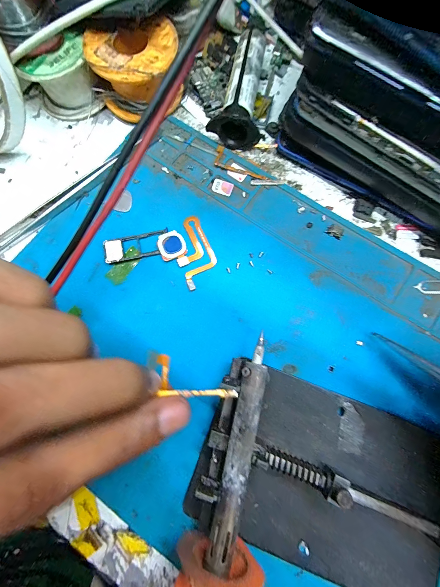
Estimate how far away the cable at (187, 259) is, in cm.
15.1
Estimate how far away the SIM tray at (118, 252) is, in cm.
15.2
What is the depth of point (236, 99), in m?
0.152
